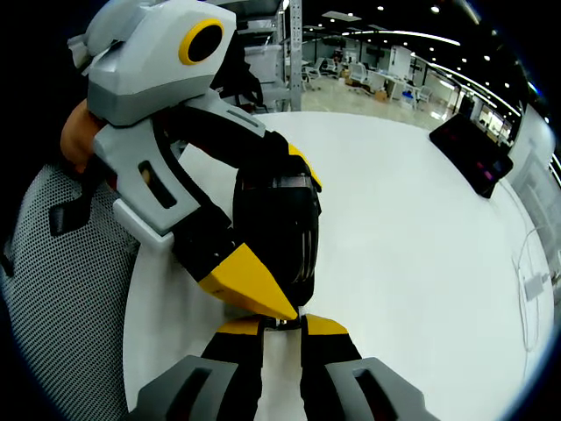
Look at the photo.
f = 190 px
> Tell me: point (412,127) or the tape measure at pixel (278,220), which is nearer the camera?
In the comparison between point (412,127) and the tape measure at pixel (278,220), the closer to the camera is the tape measure at pixel (278,220).
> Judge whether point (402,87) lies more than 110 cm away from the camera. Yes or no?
Yes.
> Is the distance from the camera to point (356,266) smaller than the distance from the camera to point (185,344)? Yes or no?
No.
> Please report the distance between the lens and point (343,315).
From the viewpoint of this photo, point (343,315) is 12.5 cm away.
